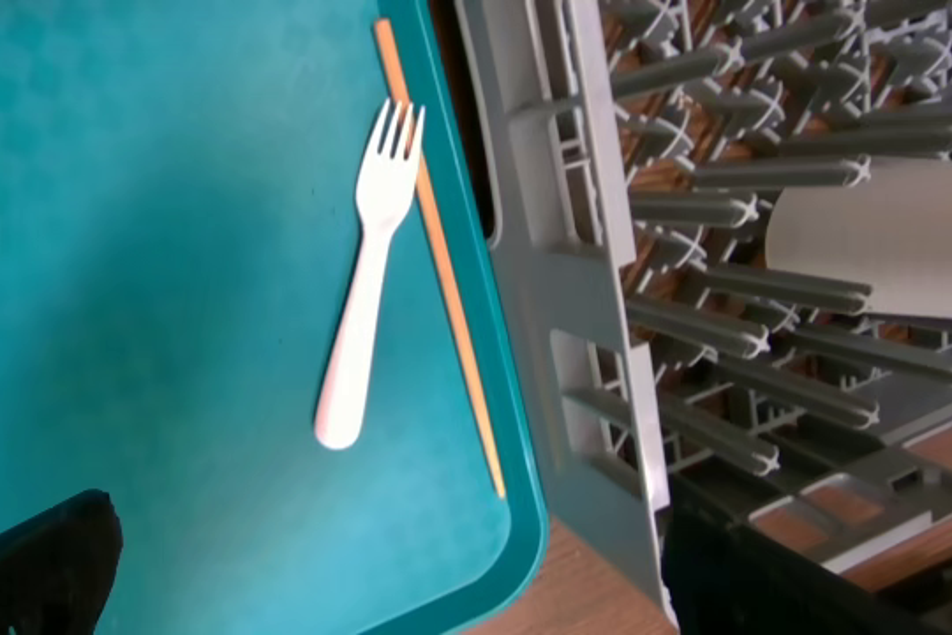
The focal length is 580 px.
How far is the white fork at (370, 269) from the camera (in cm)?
26.6
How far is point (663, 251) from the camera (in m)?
0.281
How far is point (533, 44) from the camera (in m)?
0.199
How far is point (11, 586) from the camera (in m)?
0.070
